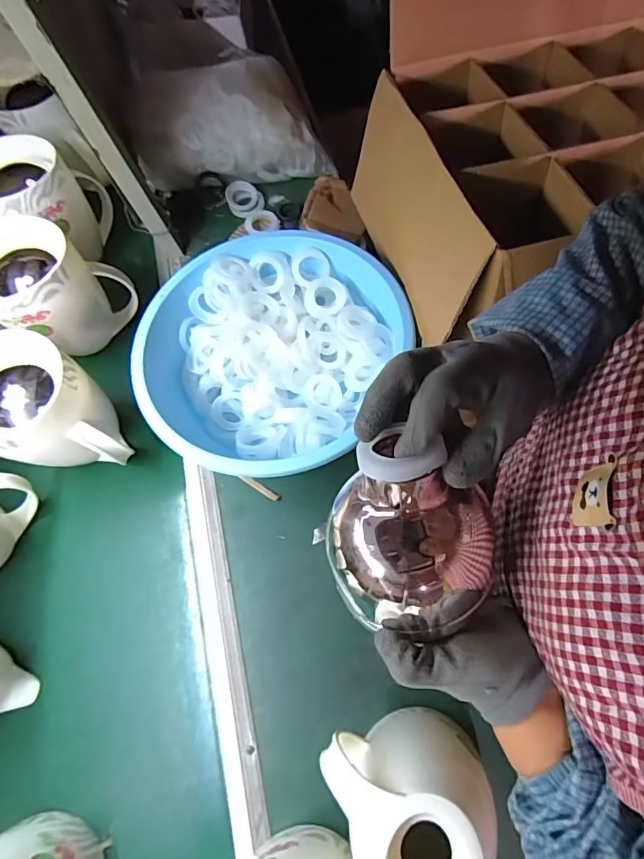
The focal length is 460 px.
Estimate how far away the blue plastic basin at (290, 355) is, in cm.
68.4
